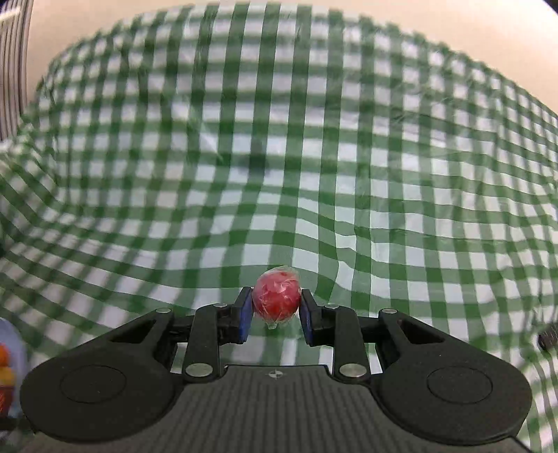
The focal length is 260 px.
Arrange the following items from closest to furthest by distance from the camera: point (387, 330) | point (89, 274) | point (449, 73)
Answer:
point (387, 330) < point (89, 274) < point (449, 73)

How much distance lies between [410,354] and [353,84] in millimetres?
459

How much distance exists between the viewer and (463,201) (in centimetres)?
37.6

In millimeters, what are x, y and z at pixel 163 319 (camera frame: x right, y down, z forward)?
(-40, 31, 83)

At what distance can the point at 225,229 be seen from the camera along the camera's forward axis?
0.398 m

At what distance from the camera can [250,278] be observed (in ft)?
1.113

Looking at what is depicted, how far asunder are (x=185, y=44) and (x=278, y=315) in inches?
19.95

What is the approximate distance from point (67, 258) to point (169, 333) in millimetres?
397

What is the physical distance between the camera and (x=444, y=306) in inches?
11.49

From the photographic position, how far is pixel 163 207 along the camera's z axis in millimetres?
417

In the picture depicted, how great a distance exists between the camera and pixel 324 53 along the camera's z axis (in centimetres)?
38.1

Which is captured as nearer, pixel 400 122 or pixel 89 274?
pixel 89 274

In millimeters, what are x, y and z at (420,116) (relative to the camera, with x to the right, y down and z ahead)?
(268, -218, 397)

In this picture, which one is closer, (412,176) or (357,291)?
(357,291)

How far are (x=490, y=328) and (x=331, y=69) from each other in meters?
0.485

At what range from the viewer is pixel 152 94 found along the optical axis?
40.8 centimetres

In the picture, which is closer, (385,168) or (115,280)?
(115,280)

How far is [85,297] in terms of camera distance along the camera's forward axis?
0.919 feet

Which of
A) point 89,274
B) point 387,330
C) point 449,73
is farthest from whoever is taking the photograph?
point 449,73

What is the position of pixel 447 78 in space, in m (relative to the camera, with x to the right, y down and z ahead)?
(0.341, -0.309, 0.369)

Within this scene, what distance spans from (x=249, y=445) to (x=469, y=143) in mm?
566

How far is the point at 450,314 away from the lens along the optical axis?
28.3 cm

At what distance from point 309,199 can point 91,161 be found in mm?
443
